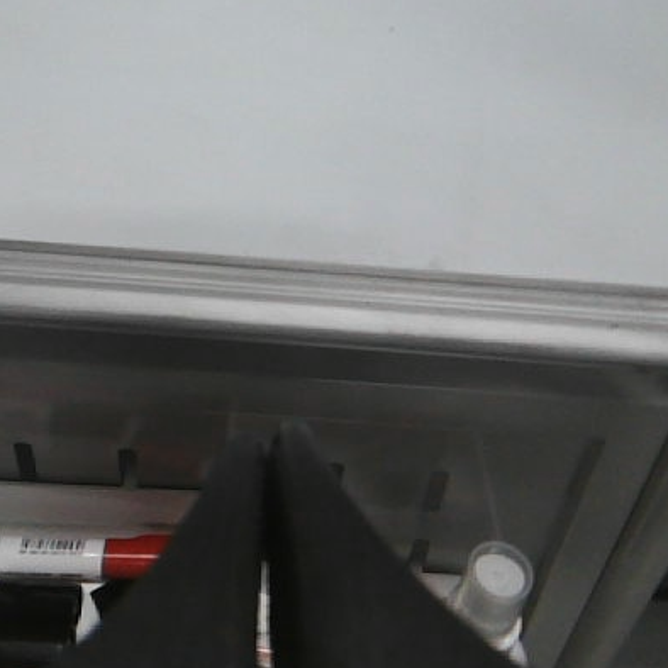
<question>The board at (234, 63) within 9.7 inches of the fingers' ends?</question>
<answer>yep</answer>
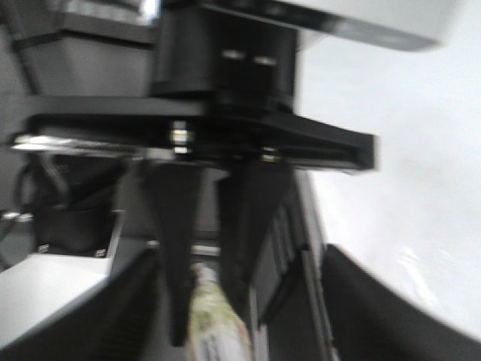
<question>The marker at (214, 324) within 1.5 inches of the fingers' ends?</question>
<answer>yep</answer>
